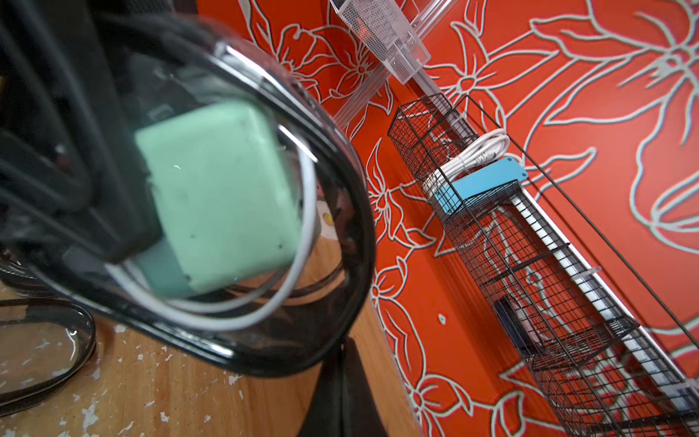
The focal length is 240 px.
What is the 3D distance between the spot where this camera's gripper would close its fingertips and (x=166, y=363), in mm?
300

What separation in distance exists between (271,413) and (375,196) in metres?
0.53

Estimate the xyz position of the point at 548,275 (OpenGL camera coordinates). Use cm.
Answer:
(35.8, -10.1, -42.2)

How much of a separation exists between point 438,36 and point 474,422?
0.84 meters

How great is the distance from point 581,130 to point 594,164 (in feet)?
0.20

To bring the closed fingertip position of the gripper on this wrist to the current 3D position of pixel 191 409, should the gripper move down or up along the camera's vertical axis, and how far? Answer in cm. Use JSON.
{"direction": "down", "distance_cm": 15.8}

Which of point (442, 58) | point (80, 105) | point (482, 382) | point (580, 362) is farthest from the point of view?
point (442, 58)

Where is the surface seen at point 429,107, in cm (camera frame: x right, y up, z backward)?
(22.4, 25.4, -62.8)

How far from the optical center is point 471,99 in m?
0.57

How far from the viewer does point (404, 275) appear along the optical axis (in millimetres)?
623

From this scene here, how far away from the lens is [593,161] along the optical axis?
1.361ft

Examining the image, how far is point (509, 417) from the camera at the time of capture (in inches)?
17.62

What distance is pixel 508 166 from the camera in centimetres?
43.4

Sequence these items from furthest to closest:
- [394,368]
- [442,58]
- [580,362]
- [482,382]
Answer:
[442,58], [394,368], [482,382], [580,362]

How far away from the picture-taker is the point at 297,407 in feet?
1.18

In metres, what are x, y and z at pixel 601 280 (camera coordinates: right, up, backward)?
(0.392, -0.095, -0.367)

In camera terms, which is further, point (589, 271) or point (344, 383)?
point (589, 271)

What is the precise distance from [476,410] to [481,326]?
150 millimetres

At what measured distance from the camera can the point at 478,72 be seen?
1.858 ft

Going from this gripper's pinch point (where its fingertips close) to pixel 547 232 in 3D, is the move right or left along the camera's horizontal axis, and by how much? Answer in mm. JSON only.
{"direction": "right", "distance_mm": 352}

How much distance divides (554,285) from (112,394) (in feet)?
2.05

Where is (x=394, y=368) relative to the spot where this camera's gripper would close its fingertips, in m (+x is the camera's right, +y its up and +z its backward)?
(0.117, -0.276, -0.455)

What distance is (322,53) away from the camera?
65.8 cm

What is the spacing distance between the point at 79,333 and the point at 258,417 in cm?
21.8

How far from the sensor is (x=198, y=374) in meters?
0.30

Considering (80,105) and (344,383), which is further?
(344,383)

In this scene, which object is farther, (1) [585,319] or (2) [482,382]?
(2) [482,382]
